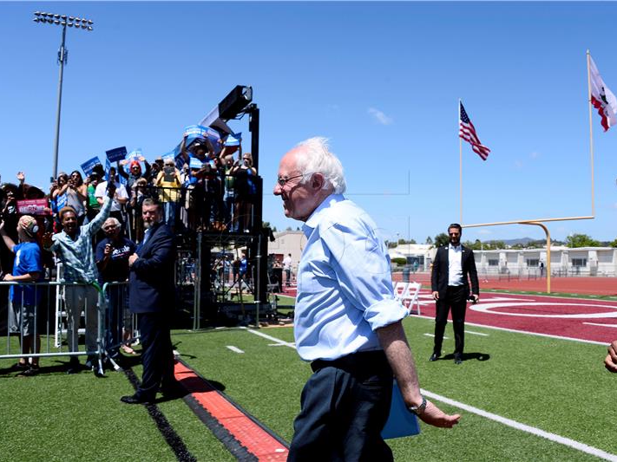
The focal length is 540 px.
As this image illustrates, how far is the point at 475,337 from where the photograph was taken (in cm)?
1037

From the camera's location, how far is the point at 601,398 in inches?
227

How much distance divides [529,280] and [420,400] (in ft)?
152

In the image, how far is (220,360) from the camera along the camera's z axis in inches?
314

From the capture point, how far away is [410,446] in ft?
13.9

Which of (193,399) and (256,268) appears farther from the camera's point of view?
(256,268)

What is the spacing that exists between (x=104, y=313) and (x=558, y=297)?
1771 cm

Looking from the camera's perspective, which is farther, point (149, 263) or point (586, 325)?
point (586, 325)

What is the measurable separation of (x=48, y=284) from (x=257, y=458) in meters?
4.22

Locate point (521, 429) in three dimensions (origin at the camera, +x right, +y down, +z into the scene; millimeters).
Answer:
(1826, 1707, 4657)

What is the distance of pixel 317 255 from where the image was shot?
212cm

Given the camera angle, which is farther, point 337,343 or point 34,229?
point 34,229

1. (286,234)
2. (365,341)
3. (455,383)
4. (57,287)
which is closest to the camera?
(365,341)

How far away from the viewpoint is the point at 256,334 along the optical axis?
36.0 feet

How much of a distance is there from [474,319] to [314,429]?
12232mm

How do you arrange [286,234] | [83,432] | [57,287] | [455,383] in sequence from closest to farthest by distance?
[83,432], [455,383], [57,287], [286,234]

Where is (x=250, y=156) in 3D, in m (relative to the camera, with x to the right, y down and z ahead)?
(-1.29, -1.66, 12.09)

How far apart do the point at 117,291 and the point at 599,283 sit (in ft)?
130

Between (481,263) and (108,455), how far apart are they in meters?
70.2

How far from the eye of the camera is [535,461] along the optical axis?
3897 mm

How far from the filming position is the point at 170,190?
450 inches

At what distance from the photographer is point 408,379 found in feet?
6.59

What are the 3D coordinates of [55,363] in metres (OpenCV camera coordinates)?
(-3.57, 1.87, 7.70)
